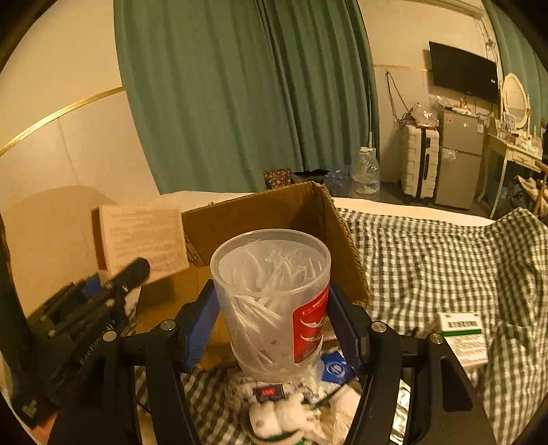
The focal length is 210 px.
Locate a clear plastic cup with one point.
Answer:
[274, 297]

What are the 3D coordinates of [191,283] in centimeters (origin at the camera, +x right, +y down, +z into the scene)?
(-15.7, 10.3, 37.6)

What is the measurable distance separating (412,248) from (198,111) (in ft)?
4.011

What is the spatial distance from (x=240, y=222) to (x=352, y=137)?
191.2 centimetres

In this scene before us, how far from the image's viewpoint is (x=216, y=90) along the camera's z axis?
3.595 ft

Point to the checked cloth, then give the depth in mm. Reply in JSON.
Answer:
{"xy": [427, 259], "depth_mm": 332}

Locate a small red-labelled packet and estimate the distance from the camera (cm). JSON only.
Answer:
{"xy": [269, 393], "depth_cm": 20.3}

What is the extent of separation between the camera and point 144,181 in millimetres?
793

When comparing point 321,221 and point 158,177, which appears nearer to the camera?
point 321,221

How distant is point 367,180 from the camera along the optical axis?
1457 millimetres

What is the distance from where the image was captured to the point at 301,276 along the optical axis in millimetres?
104

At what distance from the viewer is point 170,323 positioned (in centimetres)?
7.5

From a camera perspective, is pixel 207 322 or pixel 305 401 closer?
pixel 207 322

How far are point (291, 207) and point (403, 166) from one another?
1.609 meters

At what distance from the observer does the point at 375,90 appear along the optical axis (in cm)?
142.5

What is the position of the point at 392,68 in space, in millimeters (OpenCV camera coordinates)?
(1034, -1410, 1219)

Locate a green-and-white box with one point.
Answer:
(462, 334)

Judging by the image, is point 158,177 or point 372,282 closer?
point 372,282

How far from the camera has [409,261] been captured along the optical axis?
0.354 m

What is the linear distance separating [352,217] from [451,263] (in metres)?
0.263

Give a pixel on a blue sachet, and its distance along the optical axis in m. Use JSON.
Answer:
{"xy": [334, 369], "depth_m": 0.231}

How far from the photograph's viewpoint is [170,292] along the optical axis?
298 mm
